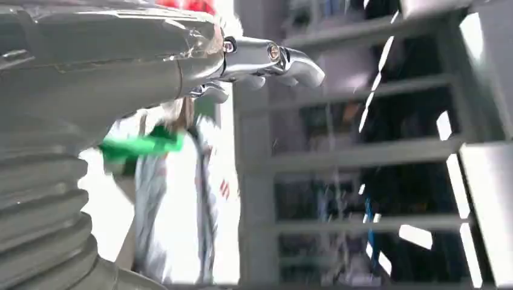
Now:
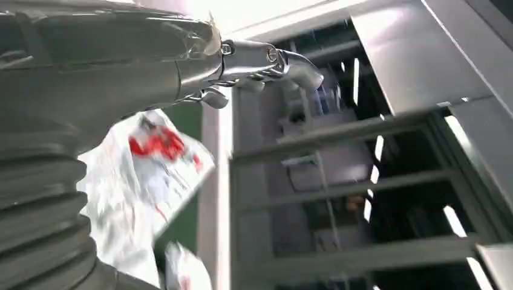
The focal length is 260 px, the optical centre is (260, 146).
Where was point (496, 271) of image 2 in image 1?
[469, 166]
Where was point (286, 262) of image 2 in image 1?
[285, 160]
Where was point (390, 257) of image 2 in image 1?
[379, 156]
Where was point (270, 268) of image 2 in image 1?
[271, 165]
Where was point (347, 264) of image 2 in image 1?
[340, 161]
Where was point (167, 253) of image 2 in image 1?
[196, 124]
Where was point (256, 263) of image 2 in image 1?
[258, 161]
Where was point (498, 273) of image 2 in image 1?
[470, 167]
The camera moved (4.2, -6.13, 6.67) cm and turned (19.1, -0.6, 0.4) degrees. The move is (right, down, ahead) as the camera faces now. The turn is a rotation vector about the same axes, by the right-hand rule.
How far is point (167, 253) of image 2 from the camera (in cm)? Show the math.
Same point in image 1: (196, 124)
Lens distortion: small
Without the rotation = (196, 124) rotated by (-19.1, 0.6, -0.4) degrees = (197, 212)
Disparity in y = 212 - 253 = -41 px
Pixels from centre = 212 - 146 = 66 px
Depth = (focal length * move down - pixels from centre * move ahead) / disparity = (260 * (-6.13) - 66 * 6.67) / (-41) = (-1593.8 - 440.22) / (-41) = -2034.02 / (-41) = 49.6 cm
